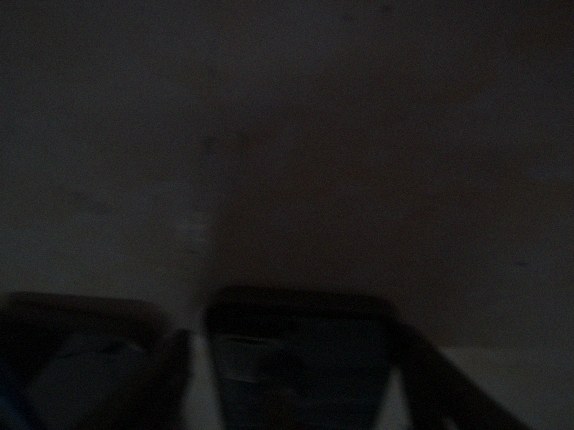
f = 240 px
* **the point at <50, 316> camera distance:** 101 millimetres
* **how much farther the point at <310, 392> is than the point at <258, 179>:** 24 millimetres
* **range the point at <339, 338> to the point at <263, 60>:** 87 millimetres
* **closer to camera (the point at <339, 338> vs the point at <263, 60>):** the point at <263, 60>
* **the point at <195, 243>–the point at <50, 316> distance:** 71 millimetres
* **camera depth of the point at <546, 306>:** 86 millimetres
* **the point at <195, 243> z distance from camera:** 87 millimetres
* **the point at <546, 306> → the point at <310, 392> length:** 94 millimetres
